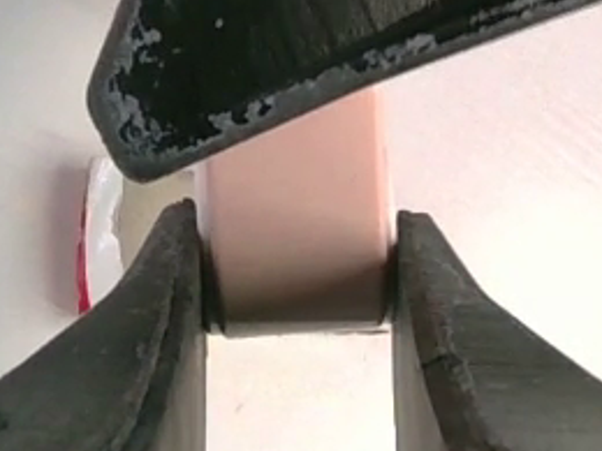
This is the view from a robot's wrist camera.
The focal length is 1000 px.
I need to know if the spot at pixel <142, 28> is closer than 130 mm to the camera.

yes

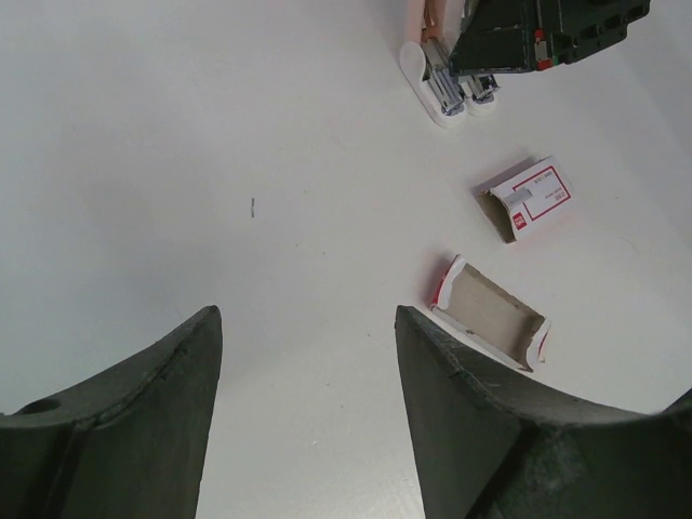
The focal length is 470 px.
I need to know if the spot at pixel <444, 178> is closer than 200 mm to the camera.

no

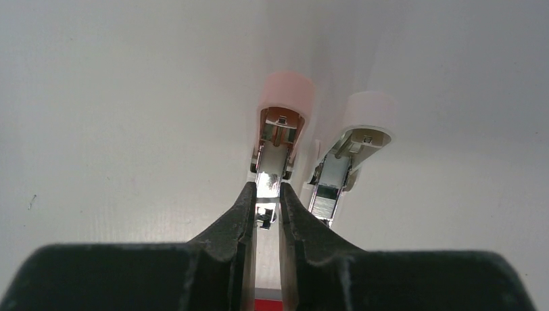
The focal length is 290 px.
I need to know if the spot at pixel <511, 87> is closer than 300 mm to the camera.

yes

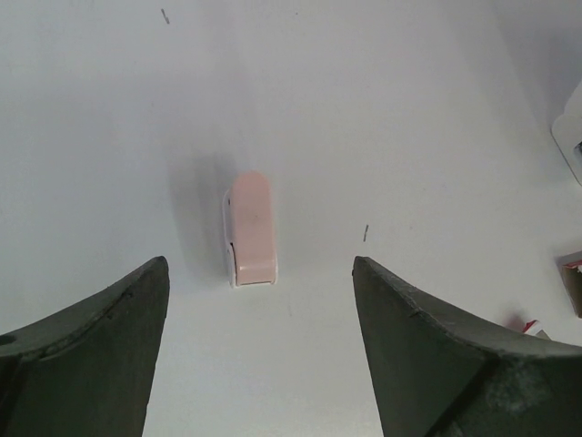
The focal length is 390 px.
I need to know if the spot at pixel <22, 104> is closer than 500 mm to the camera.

yes

